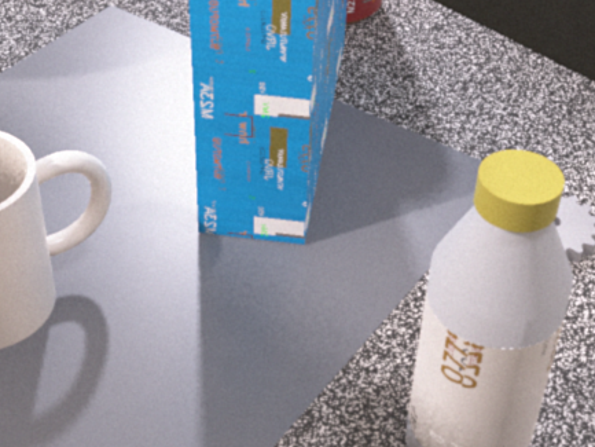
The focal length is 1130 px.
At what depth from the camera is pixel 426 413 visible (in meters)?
0.46

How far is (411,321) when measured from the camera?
54.4 cm

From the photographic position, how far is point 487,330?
40.8 cm

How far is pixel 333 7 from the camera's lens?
0.59 m

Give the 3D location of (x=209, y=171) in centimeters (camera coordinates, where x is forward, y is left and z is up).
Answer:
(55.7, 4.3, 2.6)

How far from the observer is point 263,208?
0.57 metres

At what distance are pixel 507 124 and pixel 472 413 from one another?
0.27 meters

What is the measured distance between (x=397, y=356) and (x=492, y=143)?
17.8cm

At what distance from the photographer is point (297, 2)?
0.49m

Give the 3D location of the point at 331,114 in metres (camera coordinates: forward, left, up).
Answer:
(0.667, -0.020, 0.064)

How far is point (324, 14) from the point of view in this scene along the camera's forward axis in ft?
1.79

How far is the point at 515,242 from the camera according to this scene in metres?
0.39

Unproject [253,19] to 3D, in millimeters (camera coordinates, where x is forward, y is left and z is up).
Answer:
(497, 19, 89)

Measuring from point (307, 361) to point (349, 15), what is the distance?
11.34 inches

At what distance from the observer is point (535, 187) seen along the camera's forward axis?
1.274ft
